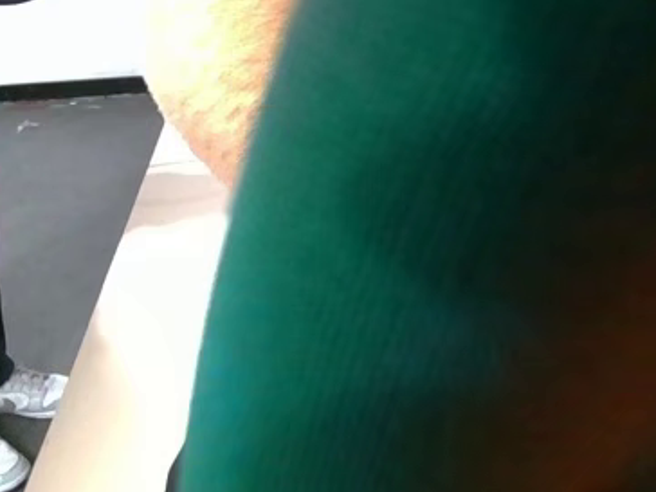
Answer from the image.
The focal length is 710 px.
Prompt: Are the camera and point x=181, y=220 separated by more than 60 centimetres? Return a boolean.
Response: False

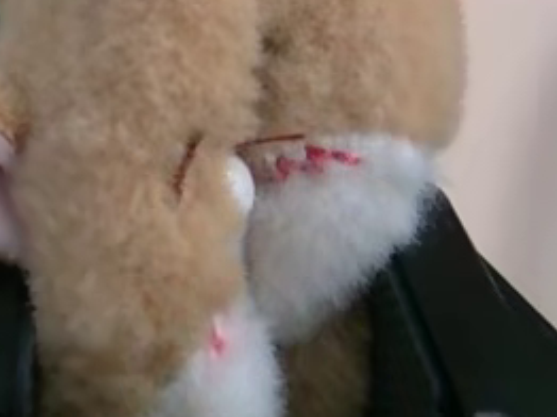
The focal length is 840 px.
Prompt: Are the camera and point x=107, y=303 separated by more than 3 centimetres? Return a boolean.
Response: True

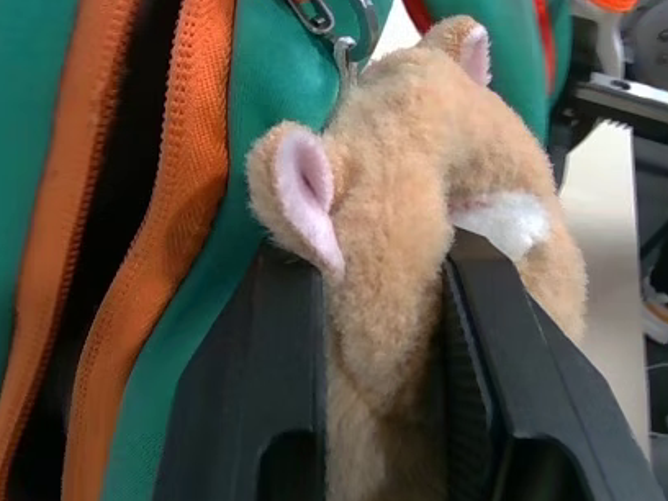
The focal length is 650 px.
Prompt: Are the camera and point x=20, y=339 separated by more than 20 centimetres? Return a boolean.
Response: False

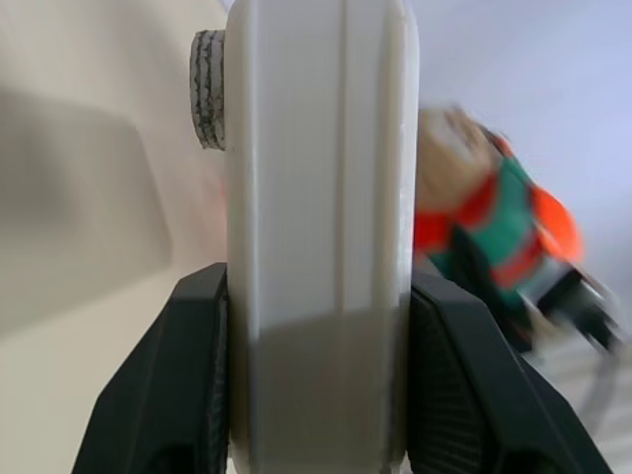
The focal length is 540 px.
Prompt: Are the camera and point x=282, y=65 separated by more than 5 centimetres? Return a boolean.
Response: True

